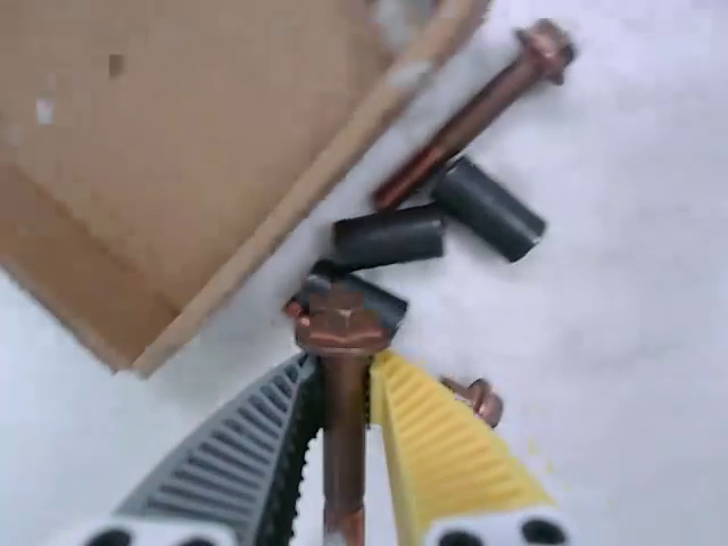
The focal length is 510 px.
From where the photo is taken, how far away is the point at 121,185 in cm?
21.3

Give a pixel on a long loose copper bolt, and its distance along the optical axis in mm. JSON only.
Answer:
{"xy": [472, 114], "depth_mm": 180}

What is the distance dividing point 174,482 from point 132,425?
17.5 centimetres

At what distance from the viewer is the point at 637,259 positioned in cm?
18.3

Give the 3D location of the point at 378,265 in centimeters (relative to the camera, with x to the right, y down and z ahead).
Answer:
(0.6, -0.3, 19.6)

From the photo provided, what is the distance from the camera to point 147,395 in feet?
0.762

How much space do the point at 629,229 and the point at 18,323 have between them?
262mm

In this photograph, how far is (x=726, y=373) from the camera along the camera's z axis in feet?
0.607

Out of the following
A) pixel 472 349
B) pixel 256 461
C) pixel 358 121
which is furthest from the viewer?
pixel 472 349

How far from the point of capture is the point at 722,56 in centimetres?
16.5

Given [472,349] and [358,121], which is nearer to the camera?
[358,121]

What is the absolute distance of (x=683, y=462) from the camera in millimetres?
194

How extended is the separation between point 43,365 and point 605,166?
0.831 feet

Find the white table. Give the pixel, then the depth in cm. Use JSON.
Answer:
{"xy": [637, 342], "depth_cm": 18.9}

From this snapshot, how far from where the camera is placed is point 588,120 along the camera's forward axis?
0.176 meters

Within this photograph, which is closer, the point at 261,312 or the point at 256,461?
the point at 256,461

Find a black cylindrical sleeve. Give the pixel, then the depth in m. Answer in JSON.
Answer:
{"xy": [386, 300], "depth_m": 0.193}

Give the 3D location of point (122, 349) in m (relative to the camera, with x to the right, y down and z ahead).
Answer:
(-0.086, 0.027, 0.184)

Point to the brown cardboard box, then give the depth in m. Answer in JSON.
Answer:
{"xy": [172, 149], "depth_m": 0.206}

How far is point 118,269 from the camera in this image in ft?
0.712

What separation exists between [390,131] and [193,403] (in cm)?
14.5
